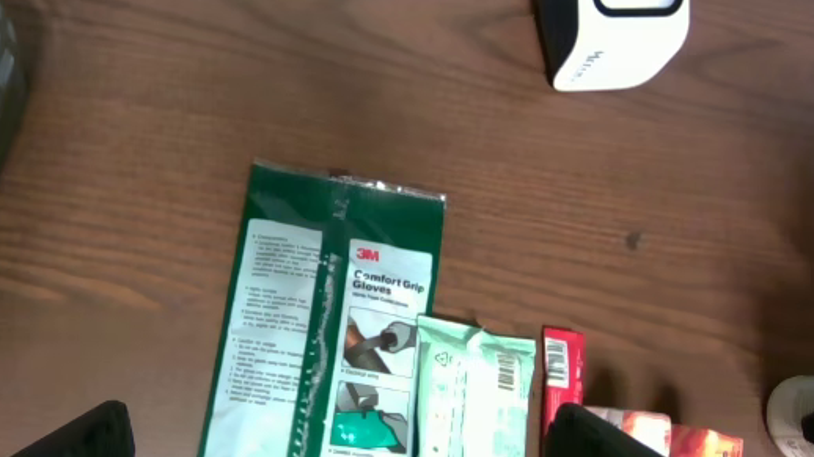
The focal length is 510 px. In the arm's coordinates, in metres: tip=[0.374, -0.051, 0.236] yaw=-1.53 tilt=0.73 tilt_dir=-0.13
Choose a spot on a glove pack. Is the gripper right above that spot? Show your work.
Glove pack: at (318, 358)
Spot straight below the gripper: (277, 399)
Offset right in the image ≈ 0.024 m
Offset up in the image ≈ 0.025 m
Image right, in the arm's axes = (cos(yaw), sin(yaw)) = (cos(-1.53), sin(-1.53)) = (0.041, -0.999)
Image up, in the arm's axes = (-sin(yaw), cos(yaw)) = (0.999, 0.041)
Move = offset right · image right + offset up · image up = 0.024 · (0.041, -0.999) + 0.025 · (0.999, 0.041) = (0.026, -0.023) m
New position = tip + move = (0.374, -0.051) + (0.026, -0.023) = (0.400, -0.074) m
Distance to move = √(0.026² + (-0.023)²) = 0.035 m
Lined up (within 0.02 m)? 0.035 ≥ 0.02, so no
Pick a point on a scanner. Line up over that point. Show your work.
Scanner: at (615, 38)
Spot straight below the gripper: (277, 399)
Offset right in the image ≈ 0.227 m
Offset up in the image ≈ 0.249 m
Image right, in the arm's axes = (cos(yaw), sin(yaw)) = (cos(-1.53), sin(-1.53)) = (0.041, -0.999)
Image up, in the arm's axes = (-sin(yaw), cos(yaw)) = (0.999, 0.041)
Move = offset right · image right + offset up · image up = 0.227 · (0.041, -0.999) + 0.249 · (0.999, 0.041) = (0.258, -0.217) m
New position = tip + move = (0.374, -0.051) + (0.258, -0.217) = (0.632, -0.268) m
Distance to move = √(0.258² + (-0.217)²) = 0.337 m
Lined up already (within 0.02 m)? 0.337 ≥ 0.02, so no
